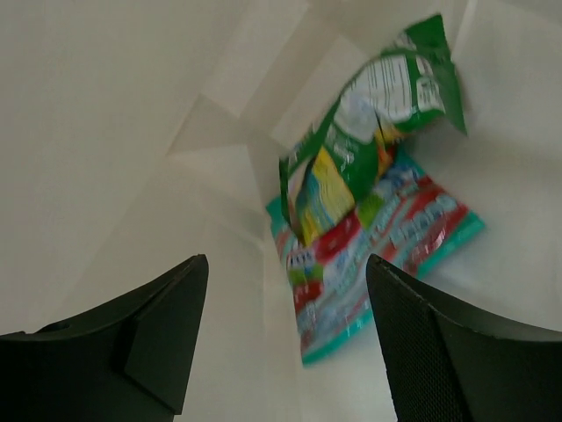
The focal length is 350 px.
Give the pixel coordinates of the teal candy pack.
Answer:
(348, 283)

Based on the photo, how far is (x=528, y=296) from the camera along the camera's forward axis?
195mm

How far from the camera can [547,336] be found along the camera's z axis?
0.208ft

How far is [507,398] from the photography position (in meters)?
0.058

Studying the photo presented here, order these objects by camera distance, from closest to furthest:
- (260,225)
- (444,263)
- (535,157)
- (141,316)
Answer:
1. (141,316)
2. (535,157)
3. (444,263)
4. (260,225)

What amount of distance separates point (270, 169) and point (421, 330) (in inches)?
11.90

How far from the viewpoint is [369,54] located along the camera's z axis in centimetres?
29.8

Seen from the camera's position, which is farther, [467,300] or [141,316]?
[467,300]

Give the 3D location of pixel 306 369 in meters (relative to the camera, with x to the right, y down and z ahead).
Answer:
(0.017, 0.136, 0.306)

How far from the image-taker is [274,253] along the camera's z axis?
0.354 metres

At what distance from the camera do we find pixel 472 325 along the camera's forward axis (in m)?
0.075

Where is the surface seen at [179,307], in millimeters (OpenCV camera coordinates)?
(-36, 30, 115)

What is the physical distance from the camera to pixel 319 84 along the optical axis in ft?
1.113

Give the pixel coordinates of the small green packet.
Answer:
(386, 123)

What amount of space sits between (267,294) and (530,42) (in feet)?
0.956

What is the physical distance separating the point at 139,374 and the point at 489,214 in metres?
0.212

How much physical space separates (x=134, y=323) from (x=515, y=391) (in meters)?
0.079

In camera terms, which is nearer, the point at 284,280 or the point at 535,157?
the point at 535,157

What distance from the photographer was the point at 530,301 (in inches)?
7.62
